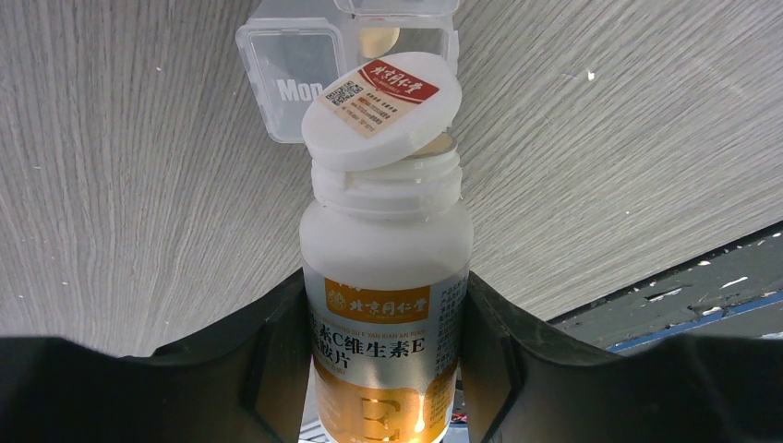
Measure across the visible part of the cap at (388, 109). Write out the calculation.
Physical span ≈ 3.7 cm
Opposite edges: (308, 147), (455, 78)
Span in pixels = √((455 − 308)² + (147 − 78)²) = 162 px
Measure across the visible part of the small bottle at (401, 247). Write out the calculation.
Physical span ≈ 4.5 cm
Opposite edges: (301, 247), (471, 247)
Span in pixels = 471 − 301 = 170 px
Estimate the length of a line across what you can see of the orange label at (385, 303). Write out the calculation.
Physical span ≈ 2.6 cm
Opposite edges: (326, 299), (429, 307)
Span in pixels = √((429 − 326)² + (307 − 299)²) = 103 px
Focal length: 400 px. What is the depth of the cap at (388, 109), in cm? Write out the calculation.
Distance from the camera = focal length × physical span / span in pixels = 400 × 3.7 / 162 = 9.1 cm
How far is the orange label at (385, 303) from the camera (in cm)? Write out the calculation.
Distance from the camera = focal length × physical span / span in pixels = 400 × 2.6 / 103 = 10.1 cm
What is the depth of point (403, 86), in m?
0.092
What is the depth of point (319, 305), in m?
0.108
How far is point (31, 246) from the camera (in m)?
0.237
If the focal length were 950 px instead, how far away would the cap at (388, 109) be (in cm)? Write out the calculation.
Distance from the camera = focal length × physical span / span in pixels = 950 × 3.7 / 162 = 21.7 cm
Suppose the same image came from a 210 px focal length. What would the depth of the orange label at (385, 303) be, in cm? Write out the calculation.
Distance from the camera = focal length × physical span / span in pixels = 210 × 2.6 / 103 = 5.3 cm
